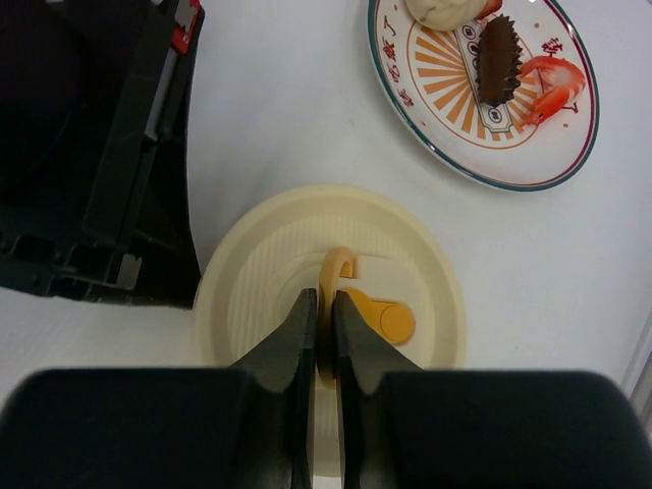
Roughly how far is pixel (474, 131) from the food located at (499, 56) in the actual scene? Roughly 2.2 inches in a straight line.
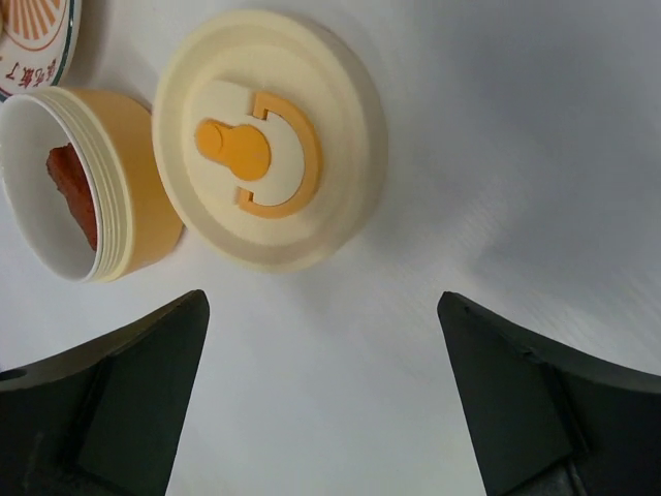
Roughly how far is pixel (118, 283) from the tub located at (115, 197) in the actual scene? Roughly 5.6 inches in a straight line.
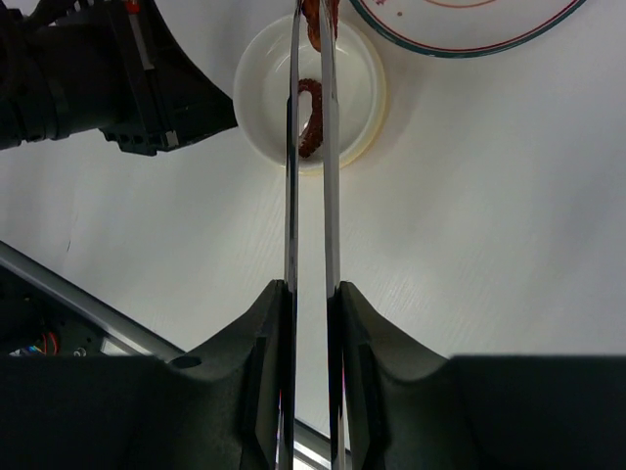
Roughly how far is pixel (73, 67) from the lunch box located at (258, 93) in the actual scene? Roughly 5.2 inches in a straight line.
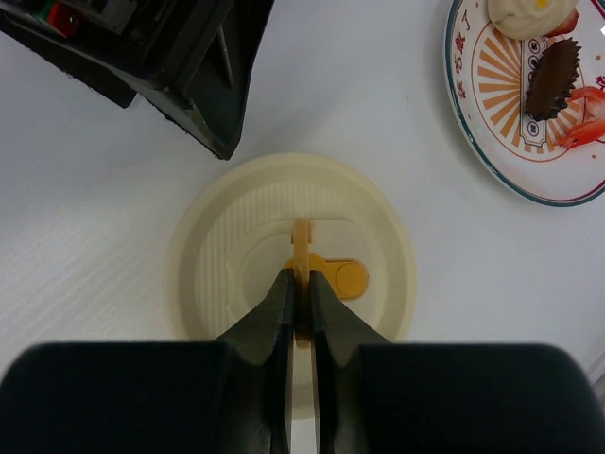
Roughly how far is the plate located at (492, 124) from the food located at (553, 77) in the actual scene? Roughly 2.3 inches in a straight line.
